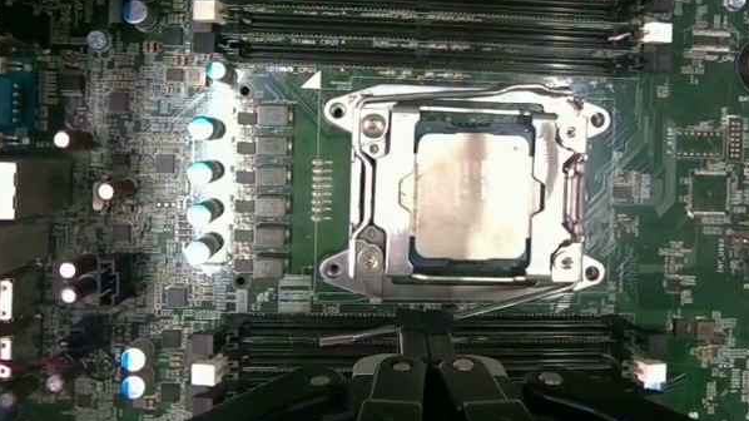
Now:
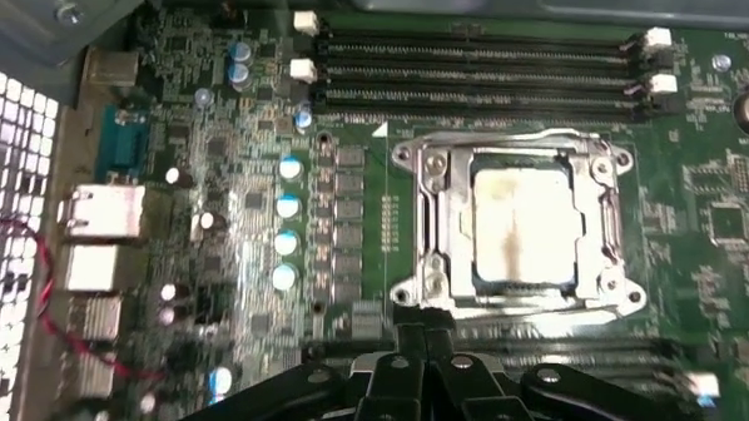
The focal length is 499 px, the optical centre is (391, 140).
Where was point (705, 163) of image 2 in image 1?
[695, 124]
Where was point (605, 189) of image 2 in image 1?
[572, 156]
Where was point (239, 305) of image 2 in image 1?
[154, 277]
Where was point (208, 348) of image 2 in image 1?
[123, 322]
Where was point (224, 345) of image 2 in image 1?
[140, 318]
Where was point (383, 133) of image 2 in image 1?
[316, 84]
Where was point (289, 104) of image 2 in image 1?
[203, 49]
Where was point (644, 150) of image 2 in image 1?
[624, 108]
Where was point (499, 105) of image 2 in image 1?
[455, 53]
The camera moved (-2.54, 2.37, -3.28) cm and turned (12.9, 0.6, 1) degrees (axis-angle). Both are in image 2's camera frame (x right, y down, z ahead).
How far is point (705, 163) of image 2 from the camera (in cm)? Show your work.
In image 1: (695, 124)
Lens distortion: small
With the camera's turn undone = (695, 124) rotated by (-12.9, -0.6, -1) degrees = (694, 232)
Disparity in y = 232 - 163 = 69 px
Pixels from centre = 232 - 140 = 92 px
Depth = (focal length * move down - pixels from centre * move ahead) / disparity = (499 * 2.37 - 92 * (-3.28)) / 69 = (1182.63 - (-301.76)) / 69 = 1484.39 / 69 = 21.5 cm
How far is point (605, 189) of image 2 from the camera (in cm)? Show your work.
In image 1: (572, 156)
Lens distortion: small
With the camera's turn undone = (572, 156) rotated by (-12.9, -0.6, -1) degrees = (573, 268)
Disparity in y = 268 - 189 = 79 px
Pixels from centre = 268 - 140 = 128 px
Depth = (focal length * move down - pixels from centre * move ahead) / disparity = (499 * 2.37 - 128 * (-3.28)) / 79 = (1182.63 - (-419.84)) / 79 = 1602.47 / 79 = 20.3 cm
